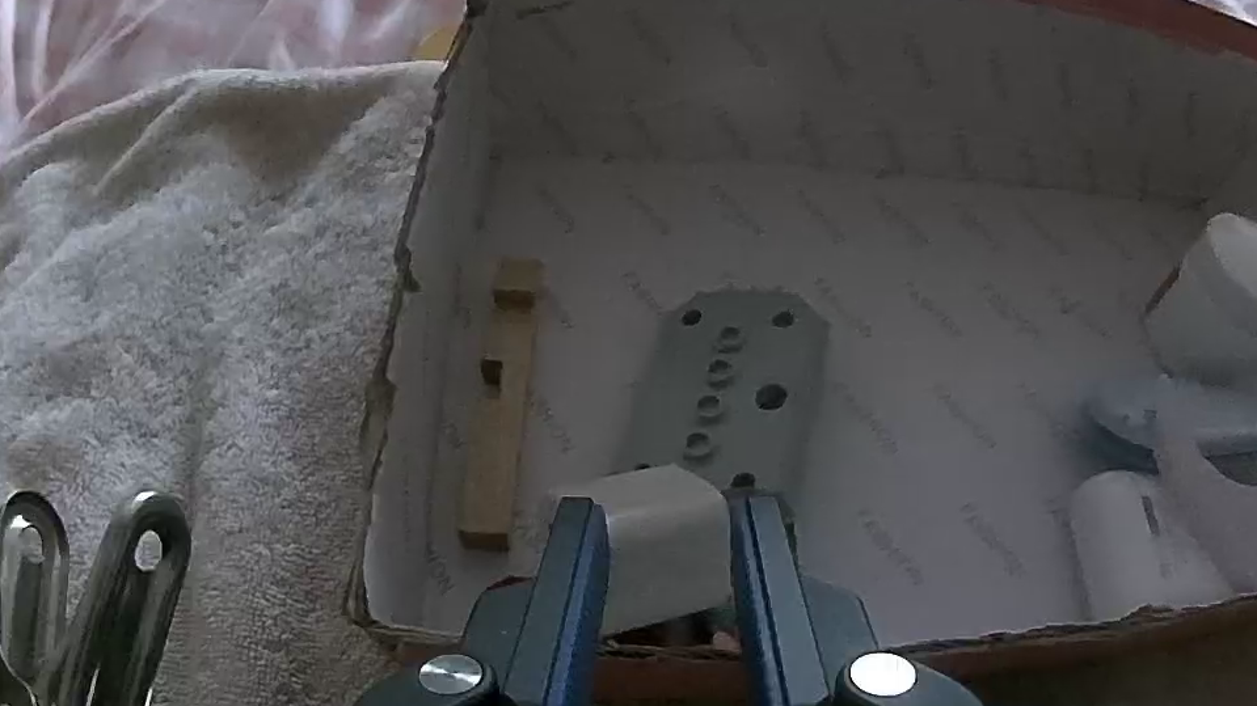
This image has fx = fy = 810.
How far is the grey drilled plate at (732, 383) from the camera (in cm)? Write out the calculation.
Real size: about 4.2 cm
Edge pixels: (645, 370), (817, 402)
Size in pixels = sqrt((817 - 645)^2 + (402 - 370)^2) = 175 px
Depth = focal length * real size / size in pixels = 810 * 4.2 / 175 = 19.4 cm
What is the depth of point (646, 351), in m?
0.207
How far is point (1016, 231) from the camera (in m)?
0.253
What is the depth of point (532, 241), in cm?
22.6
